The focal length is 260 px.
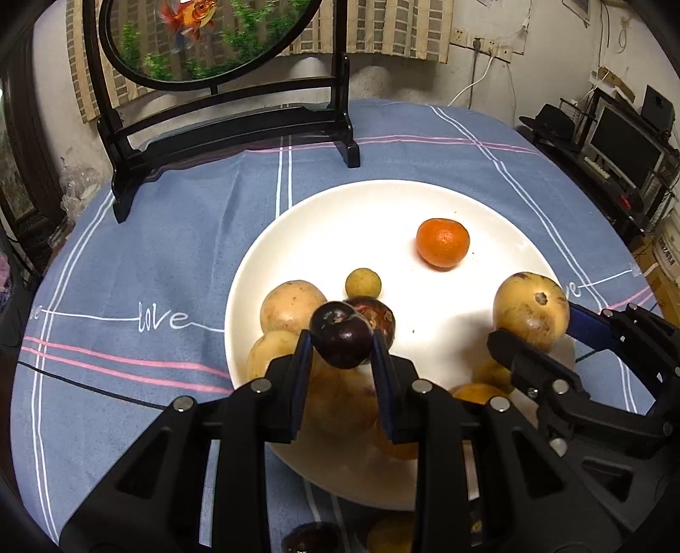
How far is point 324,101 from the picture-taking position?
837 mm

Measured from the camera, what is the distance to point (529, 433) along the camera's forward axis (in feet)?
0.156

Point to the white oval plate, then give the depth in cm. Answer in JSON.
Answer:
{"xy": [340, 204], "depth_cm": 22.4}

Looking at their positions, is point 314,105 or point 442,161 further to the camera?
point 314,105

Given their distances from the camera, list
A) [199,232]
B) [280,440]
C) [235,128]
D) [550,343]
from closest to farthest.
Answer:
[280,440] → [550,343] → [199,232] → [235,128]

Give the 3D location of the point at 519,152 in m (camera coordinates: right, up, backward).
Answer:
(0.327, 0.214, -0.356)

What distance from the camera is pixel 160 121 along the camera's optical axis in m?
0.252

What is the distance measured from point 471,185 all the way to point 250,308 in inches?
11.27

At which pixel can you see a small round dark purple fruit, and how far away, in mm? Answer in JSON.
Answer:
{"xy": [341, 334], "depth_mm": 106}

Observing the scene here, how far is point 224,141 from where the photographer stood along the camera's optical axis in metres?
0.309

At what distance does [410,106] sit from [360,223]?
383 millimetres

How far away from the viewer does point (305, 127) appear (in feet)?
1.077

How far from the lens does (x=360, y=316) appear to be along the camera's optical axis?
0.113 metres

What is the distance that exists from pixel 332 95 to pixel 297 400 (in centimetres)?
37.4

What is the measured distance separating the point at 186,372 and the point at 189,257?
111 millimetres

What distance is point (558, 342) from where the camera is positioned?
0.294 feet

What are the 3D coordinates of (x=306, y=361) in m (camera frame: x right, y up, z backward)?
(-0.013, -0.036, -0.099)

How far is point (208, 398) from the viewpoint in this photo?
13.4 cm

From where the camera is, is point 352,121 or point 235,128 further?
point 352,121
